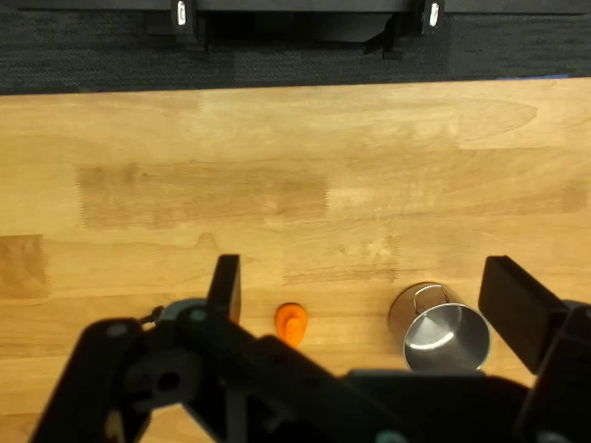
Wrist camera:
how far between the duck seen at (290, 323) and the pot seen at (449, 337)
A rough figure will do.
20 centimetres.

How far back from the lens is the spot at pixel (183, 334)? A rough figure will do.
11 centimetres.

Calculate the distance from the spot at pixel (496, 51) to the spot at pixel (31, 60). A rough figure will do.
125 centimetres.

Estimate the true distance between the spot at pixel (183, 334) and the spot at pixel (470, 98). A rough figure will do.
47 centimetres.

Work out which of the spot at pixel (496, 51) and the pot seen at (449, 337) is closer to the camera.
The pot seen at (449, 337).

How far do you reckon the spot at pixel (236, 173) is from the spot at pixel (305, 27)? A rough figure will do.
72 centimetres.

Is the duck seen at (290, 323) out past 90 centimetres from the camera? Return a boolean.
False

